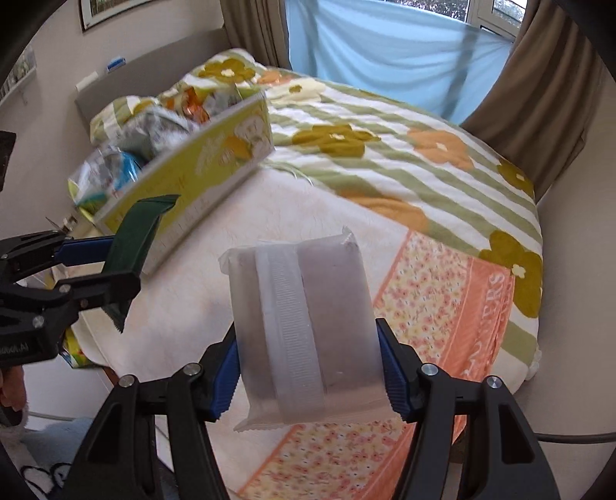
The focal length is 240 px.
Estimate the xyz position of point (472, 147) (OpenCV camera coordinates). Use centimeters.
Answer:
(69.9, -48.4, 73.5)

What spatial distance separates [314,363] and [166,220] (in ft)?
0.847

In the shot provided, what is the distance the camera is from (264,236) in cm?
30.6

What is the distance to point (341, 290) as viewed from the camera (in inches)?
3.87

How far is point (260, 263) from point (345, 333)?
1.89 inches

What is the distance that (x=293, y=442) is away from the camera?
186 millimetres

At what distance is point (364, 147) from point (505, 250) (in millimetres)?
543

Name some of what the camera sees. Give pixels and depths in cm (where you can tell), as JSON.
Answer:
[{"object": "bed", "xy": [385, 184], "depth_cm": 59.0}, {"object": "light blue sheer", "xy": [385, 49]}, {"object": "yellow-green cardboard box", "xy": [200, 177], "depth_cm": 26.4}, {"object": "translucent white packet", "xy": [305, 326], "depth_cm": 9.1}]

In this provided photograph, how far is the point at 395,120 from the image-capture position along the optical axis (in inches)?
31.46

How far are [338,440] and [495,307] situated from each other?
0.245m

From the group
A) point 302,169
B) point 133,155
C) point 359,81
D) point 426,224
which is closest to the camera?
point 133,155

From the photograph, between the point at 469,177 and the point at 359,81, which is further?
the point at 359,81

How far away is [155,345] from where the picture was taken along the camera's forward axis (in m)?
0.230

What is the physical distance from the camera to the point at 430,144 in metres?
0.729

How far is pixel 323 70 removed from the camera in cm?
117.9

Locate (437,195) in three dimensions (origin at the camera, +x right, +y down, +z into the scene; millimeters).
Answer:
(377, -192, 595)

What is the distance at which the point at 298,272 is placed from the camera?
101 mm

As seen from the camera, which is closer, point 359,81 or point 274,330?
point 274,330
